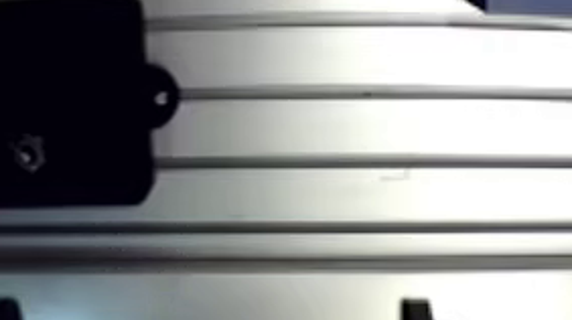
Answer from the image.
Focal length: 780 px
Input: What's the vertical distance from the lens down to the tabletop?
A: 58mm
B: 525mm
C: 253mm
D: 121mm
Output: B
